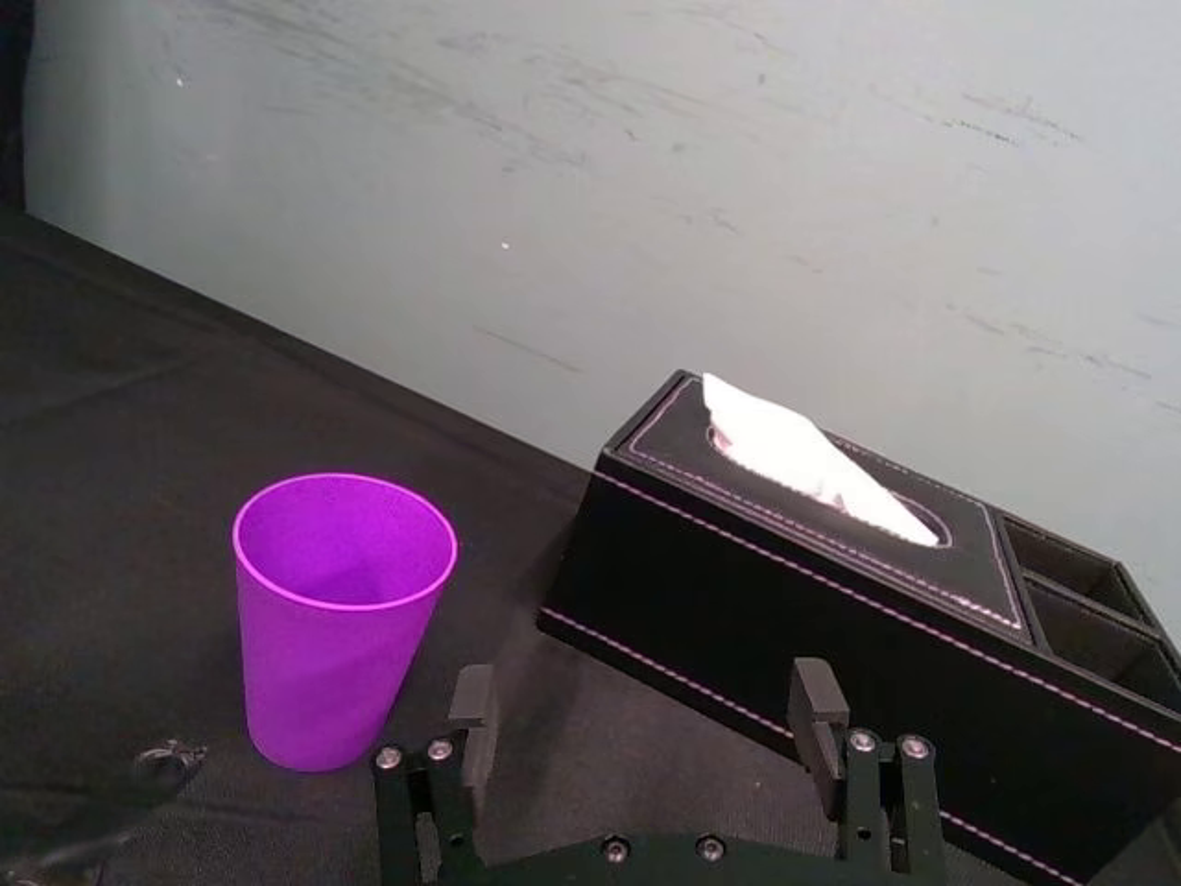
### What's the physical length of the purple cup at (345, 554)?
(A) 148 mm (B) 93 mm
(B)

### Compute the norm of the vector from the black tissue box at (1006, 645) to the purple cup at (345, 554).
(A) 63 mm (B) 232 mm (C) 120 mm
(B)

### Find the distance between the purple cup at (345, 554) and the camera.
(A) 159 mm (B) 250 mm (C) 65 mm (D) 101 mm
(B)

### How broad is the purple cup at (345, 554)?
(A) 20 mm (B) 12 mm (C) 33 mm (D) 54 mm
(D)

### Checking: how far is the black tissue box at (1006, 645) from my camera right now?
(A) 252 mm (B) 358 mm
(A)

